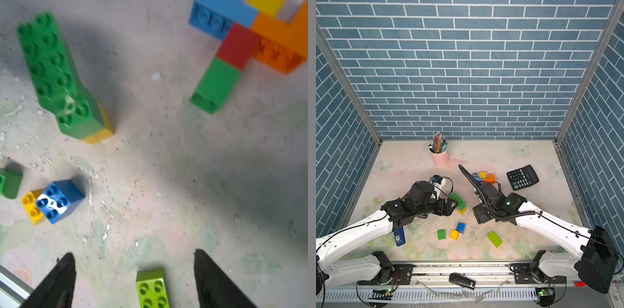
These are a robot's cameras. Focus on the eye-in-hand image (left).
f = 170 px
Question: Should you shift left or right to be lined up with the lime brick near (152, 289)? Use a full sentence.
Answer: Aligning the TCP with the lime brick near (152, 289) requires a shift to the right.

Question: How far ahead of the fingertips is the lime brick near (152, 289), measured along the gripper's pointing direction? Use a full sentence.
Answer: Counting only the direction the gripper points, the lime brick near (152, 289) is ahead of the jaw tips by 4.6 cm.

